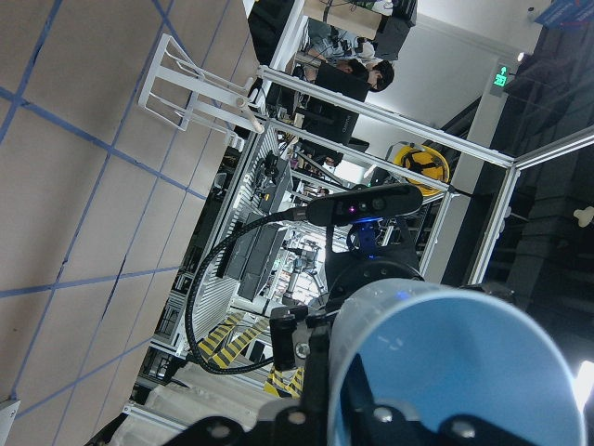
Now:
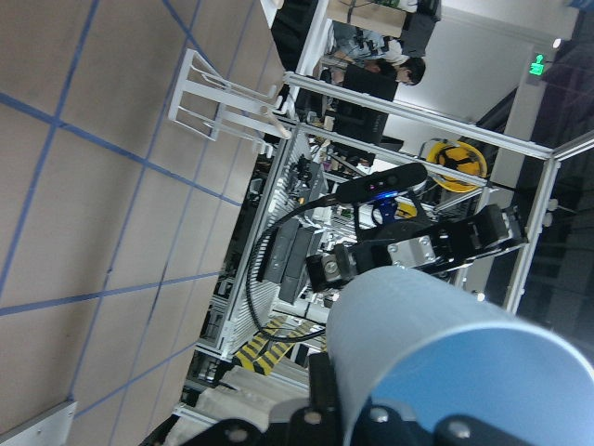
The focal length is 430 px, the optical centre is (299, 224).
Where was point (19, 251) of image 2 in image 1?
out of view
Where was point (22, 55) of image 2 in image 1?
out of view
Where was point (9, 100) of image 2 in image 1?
out of view
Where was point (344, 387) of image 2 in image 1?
on the gripper
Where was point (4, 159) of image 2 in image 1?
out of view
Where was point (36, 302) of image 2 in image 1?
out of view
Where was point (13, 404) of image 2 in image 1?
out of view
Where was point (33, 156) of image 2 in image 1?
out of view
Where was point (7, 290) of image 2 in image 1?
out of view
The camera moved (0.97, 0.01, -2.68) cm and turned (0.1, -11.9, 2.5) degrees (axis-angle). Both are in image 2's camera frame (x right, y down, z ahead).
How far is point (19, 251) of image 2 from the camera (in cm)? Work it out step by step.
In image 1: out of view, so can't triangulate
Depth by eye ≈ 45.6 cm
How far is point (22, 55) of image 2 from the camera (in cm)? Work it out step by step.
In image 1: out of view, so can't triangulate
Depth by eye ≈ 39.1 cm
